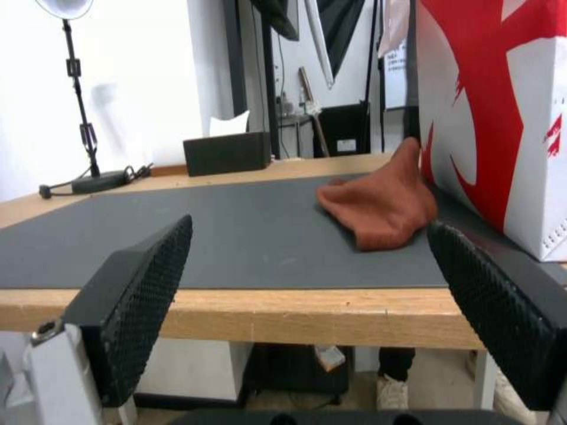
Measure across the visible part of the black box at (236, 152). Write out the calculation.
Actual size ≈ 24.2 cm
Edge pixels: (185, 158), (270, 149)
Size in pixels = sqrt((270 - 185)^2 + (158 - 149)^2) = 85 px
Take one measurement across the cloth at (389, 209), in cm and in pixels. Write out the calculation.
Actual size ≈ 8.3 cm
Edge pixels: (369, 174), (407, 241)
Size in pixels = sqrt((407 - 369)^2 + (241 - 174)^2) = 77 px
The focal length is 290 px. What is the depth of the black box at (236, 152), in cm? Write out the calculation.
Distance from the camera = focal length * actual size / size in pixels = 290 * 24.2 / 85 = 82.6 cm
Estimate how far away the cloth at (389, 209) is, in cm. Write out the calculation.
Distance from the camera = focal length * actual size / size in pixels = 290 * 8.3 / 77 = 31.3 cm
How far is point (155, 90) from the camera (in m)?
0.926
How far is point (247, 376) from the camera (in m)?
1.203
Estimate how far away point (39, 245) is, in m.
0.425
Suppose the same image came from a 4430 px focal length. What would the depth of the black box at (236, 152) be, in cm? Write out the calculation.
Distance from the camera = focal length * actual size / size in pixels = 4430 * 24.2 / 85 = 1261.2 cm
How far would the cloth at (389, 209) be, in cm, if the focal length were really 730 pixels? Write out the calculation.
Distance from the camera = focal length * actual size / size in pixels = 730 * 8.3 / 77 = 78.7 cm
